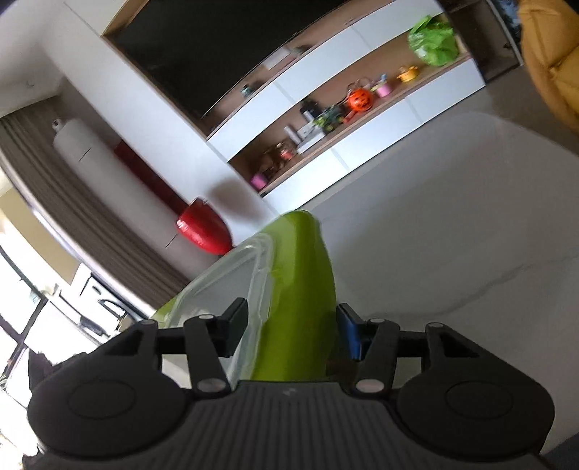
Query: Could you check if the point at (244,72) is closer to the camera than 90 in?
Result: Yes.
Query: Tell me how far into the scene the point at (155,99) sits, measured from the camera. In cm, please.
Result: 159.2 cm.
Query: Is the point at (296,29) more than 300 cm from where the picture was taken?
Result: No.
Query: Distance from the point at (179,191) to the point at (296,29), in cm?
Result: 159.2 cm.
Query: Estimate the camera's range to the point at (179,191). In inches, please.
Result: 82.0 in.
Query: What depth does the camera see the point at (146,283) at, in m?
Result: 1.946 m.
